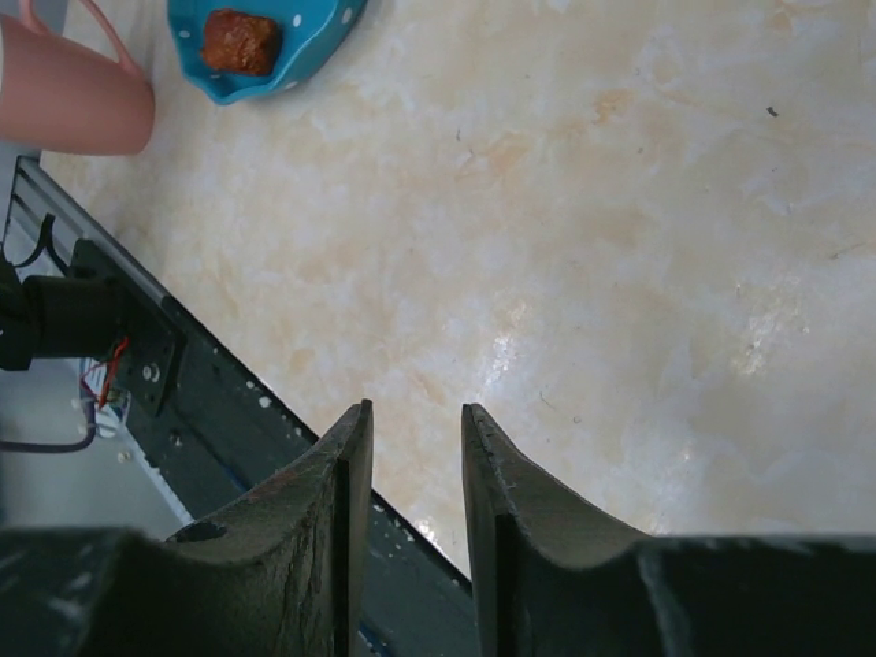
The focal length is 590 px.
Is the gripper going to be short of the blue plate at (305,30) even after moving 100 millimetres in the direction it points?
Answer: Yes.
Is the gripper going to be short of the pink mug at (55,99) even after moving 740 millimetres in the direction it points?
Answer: No.
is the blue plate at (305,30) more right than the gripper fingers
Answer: No.
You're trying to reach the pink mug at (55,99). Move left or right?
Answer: left
